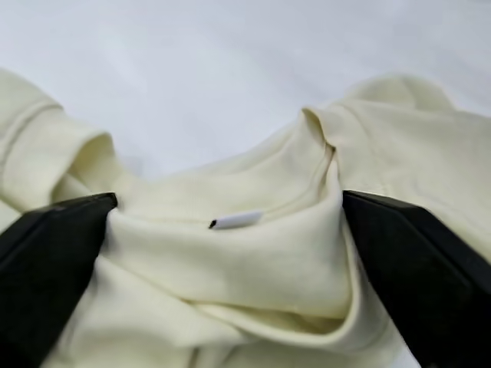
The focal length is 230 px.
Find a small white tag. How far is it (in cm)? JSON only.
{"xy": [244, 218], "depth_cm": 8.3}
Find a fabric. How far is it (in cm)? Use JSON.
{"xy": [273, 293], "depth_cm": 6.9}
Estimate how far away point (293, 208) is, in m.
0.091
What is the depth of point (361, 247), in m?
0.075
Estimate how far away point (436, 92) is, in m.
0.159
